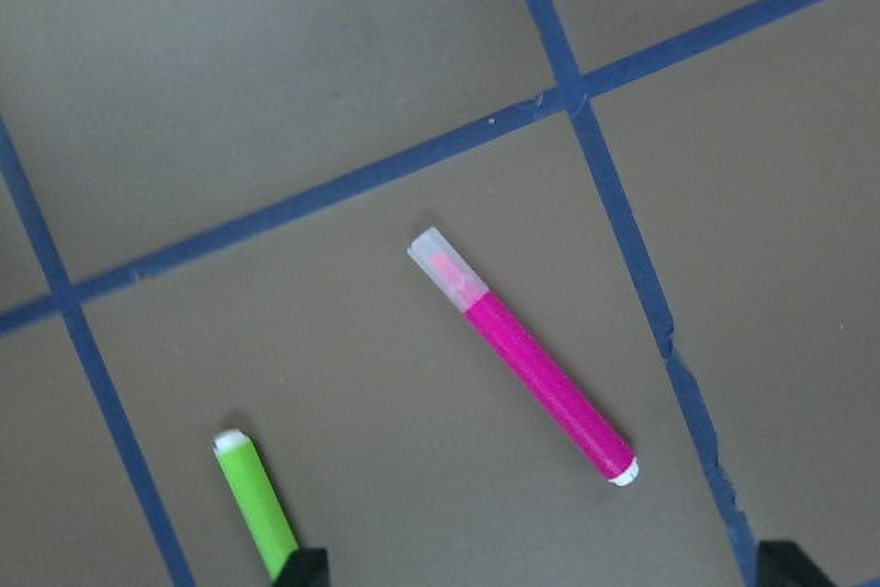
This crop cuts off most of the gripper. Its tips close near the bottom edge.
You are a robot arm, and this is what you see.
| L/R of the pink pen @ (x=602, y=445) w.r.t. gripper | right |
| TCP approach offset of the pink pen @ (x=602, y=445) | 126 mm |
